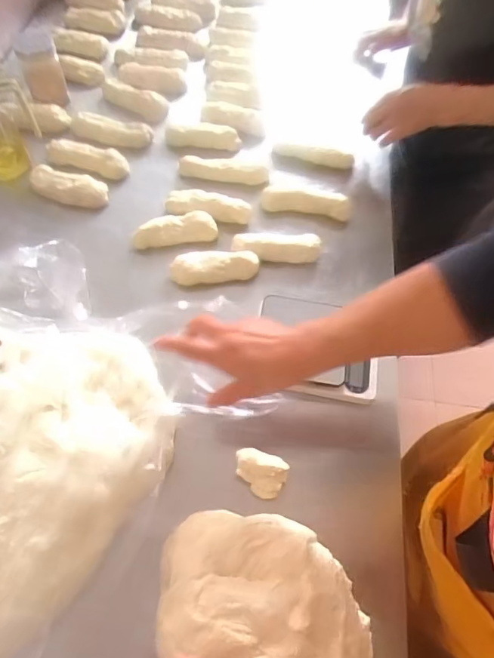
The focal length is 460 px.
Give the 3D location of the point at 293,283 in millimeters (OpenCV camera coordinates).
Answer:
(74, -73, 734)

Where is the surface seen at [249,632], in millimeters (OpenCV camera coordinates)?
(2, 287, 433)

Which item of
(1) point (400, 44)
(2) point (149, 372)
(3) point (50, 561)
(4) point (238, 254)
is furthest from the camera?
(1) point (400, 44)

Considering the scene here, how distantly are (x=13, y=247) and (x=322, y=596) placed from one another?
698 mm

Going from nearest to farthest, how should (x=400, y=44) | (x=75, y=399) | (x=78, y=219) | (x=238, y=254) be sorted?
(x=75, y=399), (x=238, y=254), (x=78, y=219), (x=400, y=44)

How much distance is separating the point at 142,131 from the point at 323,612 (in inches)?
30.99

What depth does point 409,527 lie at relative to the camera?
62.4 cm

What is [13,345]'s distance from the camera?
0.56 meters

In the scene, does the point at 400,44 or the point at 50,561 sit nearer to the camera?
the point at 50,561

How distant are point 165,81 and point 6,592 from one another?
911 mm

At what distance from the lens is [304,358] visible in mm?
465

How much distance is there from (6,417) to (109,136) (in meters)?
0.57

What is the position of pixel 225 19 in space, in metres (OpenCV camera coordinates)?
(-0.048, -0.691, 1.023)

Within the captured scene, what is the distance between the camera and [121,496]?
1.630ft

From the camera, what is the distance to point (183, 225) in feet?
2.37

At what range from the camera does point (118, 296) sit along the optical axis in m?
0.76

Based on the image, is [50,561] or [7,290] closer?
[50,561]

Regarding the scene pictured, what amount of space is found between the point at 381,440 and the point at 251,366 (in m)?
0.37

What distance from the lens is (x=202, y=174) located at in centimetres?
80.0

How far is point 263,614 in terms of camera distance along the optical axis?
43.8 centimetres

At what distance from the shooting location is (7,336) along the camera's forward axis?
576 mm

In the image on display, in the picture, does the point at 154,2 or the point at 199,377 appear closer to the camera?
the point at 199,377

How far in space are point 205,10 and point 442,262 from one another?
3.127 feet
